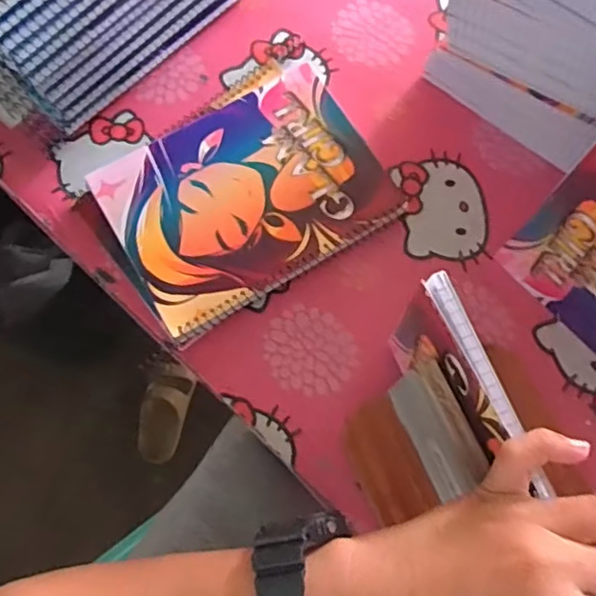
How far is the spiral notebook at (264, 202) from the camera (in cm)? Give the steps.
Edges: (133, 265), (358, 131)
True size ~ 20.0 cm
Size in the image = sqrt((358 - 133)**2 + (265 - 131)**2) = 262 px
Focal length ~ 610 px
Depth = focal length * true size / size in the image = 610 * 20.0 / 262 = 46.6 cm
